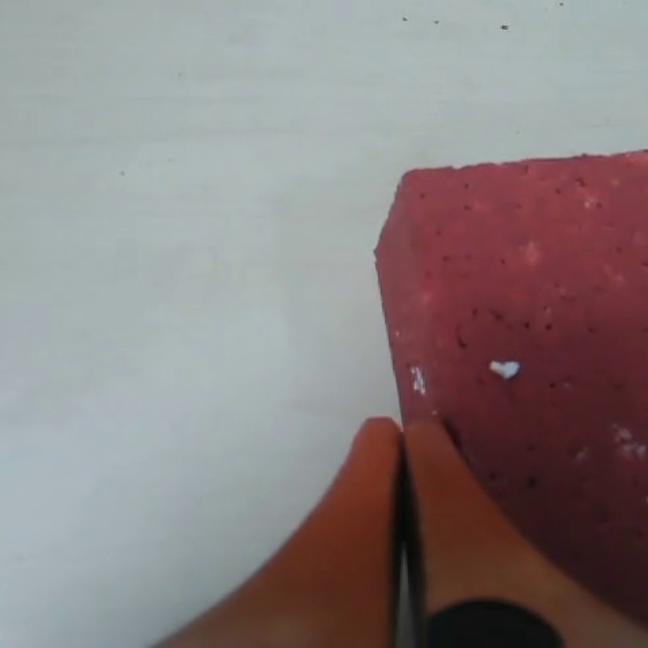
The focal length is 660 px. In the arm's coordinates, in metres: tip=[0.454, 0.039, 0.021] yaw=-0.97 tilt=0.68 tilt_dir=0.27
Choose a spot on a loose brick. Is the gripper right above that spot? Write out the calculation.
Loose brick: pixel (627, 378)
Going straight down, the gripper lands at: (364, 474)
Error right in the picture ≈ 0.035 m
Error up in the picture ≈ 0.015 m
Picture right, in the arm's axes = (cos(yaw), sin(yaw)) = (cos(-0.97), sin(-0.97)) = (0.565, -0.825)
Picture up, in the arm's axes = (-sin(yaw), cos(yaw)) = (0.825, 0.565)
Move = error right × picture right + error up × picture up = 0.035 × (0.565, -0.825) + 0.015 × (0.825, 0.565) = (0.032, -0.020) m
Goal = tip + move = (0.454, 0.039) + (0.032, -0.020) = (0.486, 0.019) m
Length of the move = √(0.032² + (-0.020)²) = 0.038 m
Lined up (within 0.02 m)? 0.038 ≥ 0.02, so no
